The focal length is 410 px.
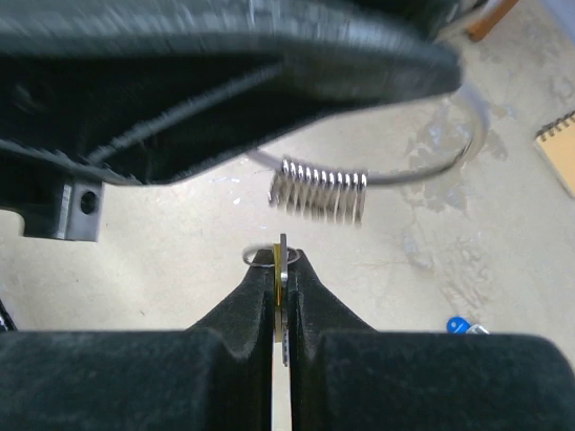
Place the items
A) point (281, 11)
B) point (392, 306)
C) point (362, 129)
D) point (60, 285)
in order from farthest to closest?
1. point (362, 129)
2. point (392, 306)
3. point (60, 285)
4. point (281, 11)

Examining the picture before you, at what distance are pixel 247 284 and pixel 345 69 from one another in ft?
0.195

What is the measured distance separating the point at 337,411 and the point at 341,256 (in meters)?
0.390

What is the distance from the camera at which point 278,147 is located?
435 millimetres

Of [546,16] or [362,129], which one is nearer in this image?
[362,129]

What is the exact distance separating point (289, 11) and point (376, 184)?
0.391 metres

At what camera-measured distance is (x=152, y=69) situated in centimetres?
7.3

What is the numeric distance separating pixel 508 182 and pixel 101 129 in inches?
18.70

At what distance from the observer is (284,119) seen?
0.307 feet

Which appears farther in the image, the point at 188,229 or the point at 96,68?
the point at 188,229

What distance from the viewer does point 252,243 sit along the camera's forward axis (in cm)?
40.9

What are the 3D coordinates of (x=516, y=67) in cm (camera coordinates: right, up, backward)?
(27.9, 18.0, -49.7)

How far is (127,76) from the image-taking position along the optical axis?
0.246ft

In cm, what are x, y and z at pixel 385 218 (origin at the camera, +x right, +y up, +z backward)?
(10.3, -0.3, -43.3)

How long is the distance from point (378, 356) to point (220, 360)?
0.015 meters

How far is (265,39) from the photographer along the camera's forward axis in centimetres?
6.1

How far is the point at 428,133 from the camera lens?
462 millimetres

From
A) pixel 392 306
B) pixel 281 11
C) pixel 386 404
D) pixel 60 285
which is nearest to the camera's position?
pixel 386 404

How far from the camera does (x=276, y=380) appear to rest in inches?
3.69

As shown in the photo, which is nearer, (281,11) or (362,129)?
(281,11)

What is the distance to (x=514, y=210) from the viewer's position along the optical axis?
0.456 metres

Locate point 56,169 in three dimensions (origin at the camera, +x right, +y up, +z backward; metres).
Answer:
(-0.056, 0.011, -0.098)
